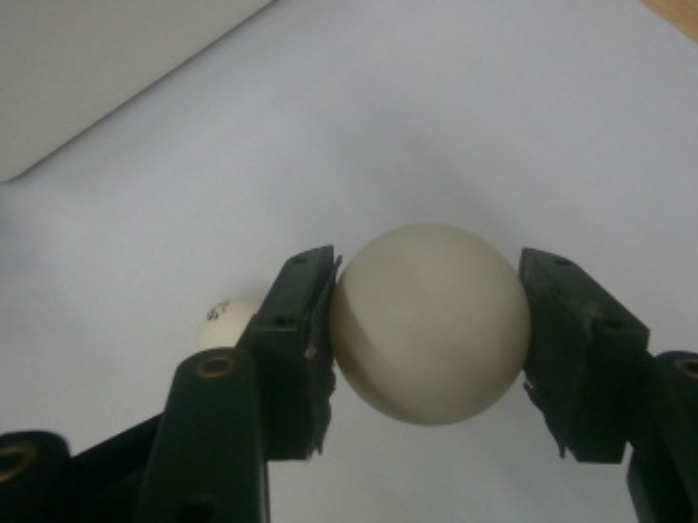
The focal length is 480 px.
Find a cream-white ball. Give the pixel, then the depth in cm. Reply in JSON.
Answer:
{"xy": [430, 323], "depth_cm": 8.5}

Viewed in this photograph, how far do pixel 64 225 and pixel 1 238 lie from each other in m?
0.03

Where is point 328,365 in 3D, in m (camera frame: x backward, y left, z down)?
(-0.090, 0.004, 0.020)

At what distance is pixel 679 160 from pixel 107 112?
0.32m

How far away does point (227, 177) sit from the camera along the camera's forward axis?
261 millimetres

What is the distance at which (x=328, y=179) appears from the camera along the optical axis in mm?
257

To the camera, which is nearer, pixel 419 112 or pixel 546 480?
pixel 546 480

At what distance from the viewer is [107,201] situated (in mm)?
260

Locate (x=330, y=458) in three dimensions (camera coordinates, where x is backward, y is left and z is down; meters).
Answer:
(-0.217, 0.008, 0.090)

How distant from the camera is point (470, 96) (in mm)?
268

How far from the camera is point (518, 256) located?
0.24 m

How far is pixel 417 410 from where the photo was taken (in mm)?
86

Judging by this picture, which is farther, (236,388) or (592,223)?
(592,223)

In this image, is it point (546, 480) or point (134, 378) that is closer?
point (546, 480)

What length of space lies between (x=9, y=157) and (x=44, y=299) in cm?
7.3

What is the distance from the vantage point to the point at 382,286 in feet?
0.29

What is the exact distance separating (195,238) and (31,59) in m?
0.10

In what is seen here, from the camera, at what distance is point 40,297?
24.7 cm
